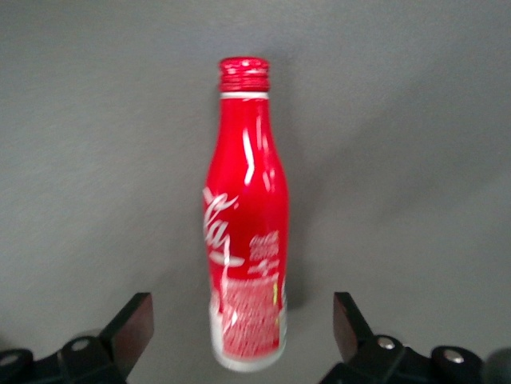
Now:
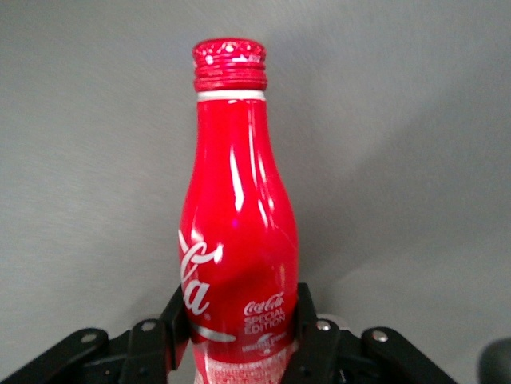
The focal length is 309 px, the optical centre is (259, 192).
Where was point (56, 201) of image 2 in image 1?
[68, 160]
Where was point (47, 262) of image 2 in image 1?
[60, 213]
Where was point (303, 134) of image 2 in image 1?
[278, 106]
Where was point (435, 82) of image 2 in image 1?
[384, 65]
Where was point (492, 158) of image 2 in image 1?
[427, 127]
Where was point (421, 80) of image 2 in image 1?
[372, 63]
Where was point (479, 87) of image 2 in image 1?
[417, 70]
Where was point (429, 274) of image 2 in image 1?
[378, 222]
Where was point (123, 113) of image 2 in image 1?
[127, 84]
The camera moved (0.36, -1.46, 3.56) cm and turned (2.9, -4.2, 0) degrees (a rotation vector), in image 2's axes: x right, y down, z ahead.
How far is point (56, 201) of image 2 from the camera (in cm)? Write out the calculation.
In image 1: (68, 160)
Lens distortion: small
With the camera's turn undone = (68, 160) rotated by (-2.9, 4.2, 0) degrees = (99, 177)
Parallax in x = 99 − 56 = 43 px
Pixels from centre = 99 − 259 = -160 px
Depth = (focal length × move right − pixels from centre × move ahead) / parallax = (309 × 0.36 − (-160) × 3.56) / 43 = (111.24 − (-569.6)) / 43 = 680.84 / 43 = 15.8 cm
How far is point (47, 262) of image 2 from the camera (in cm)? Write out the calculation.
In image 1: (60, 213)
Lens distortion: small
With the camera's turn undone = (60, 213) rotated by (-2.9, 4.2, 0) degrees = (90, 228)
Parallax in x = 90 − 47 = 43 px
Pixels from centre = 90 − 259 = -169 px
Depth = (focal length × move right − pixels from centre × move ahead) / parallax = (309 × 0.36 − (-169) × 3.56) / 43 = (111.24 − (-601.64)) / 43 = 712.88 / 43 = 16.6 cm
